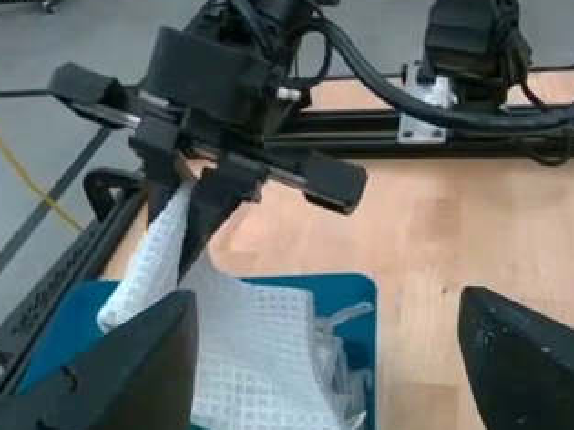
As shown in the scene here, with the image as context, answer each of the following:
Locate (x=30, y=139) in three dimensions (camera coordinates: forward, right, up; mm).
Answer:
(2598, -1153, 339)

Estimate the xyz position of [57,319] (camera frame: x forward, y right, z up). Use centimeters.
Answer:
(46.2, -18.2, -8.3)

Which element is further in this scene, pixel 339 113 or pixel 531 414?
pixel 339 113

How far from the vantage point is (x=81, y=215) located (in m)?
2.084

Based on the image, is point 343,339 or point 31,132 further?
point 31,132

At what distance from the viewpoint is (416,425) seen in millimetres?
417

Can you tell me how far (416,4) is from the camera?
299.7cm

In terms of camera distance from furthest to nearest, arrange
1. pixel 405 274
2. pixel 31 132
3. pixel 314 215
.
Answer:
pixel 31 132 → pixel 314 215 → pixel 405 274

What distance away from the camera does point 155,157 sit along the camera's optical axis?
31.4 cm

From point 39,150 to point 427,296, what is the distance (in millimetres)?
2357

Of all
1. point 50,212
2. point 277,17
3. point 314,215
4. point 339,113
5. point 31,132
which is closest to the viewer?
point 277,17

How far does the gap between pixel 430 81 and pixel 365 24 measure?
2.370m

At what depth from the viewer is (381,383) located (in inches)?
17.58

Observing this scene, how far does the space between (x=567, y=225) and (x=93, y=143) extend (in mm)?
2243

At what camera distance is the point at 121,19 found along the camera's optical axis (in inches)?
139.86

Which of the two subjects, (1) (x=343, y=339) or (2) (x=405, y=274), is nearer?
(1) (x=343, y=339)

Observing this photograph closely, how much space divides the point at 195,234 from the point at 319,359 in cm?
10.1

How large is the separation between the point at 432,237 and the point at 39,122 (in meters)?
2.546

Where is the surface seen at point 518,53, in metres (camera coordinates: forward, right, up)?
(0.590, 0.230, 0.161)

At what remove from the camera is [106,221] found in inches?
24.79

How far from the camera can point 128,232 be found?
2.082 feet

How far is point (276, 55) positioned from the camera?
31.4cm

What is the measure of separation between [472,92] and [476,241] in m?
0.168
